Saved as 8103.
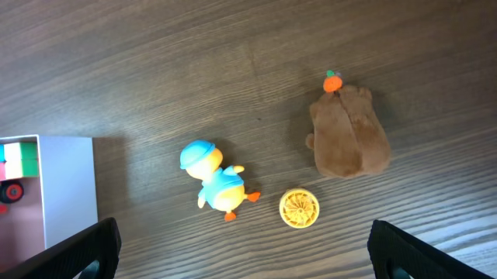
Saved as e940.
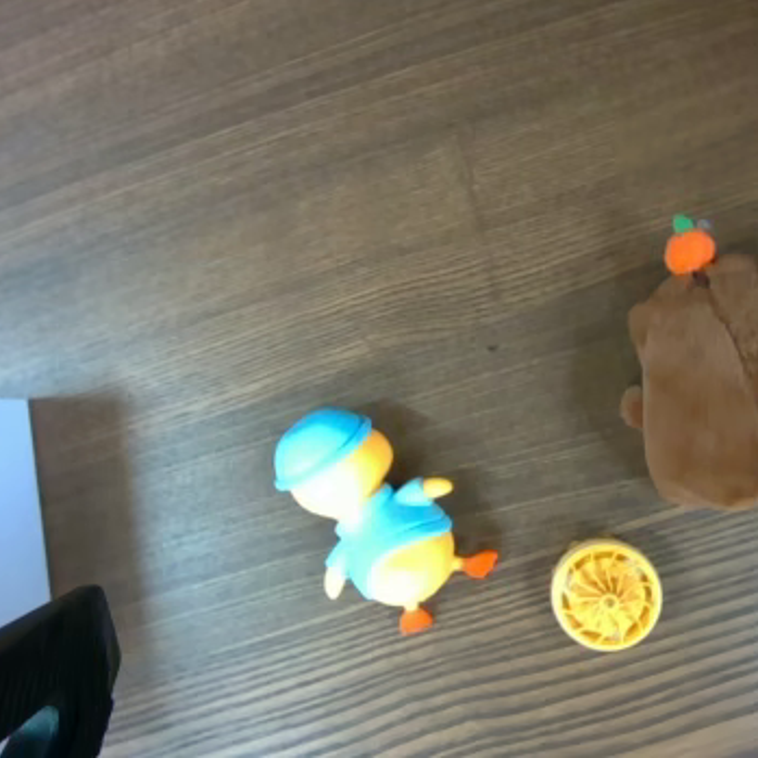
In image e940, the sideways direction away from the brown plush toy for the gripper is left.
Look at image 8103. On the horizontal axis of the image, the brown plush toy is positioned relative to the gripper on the right.
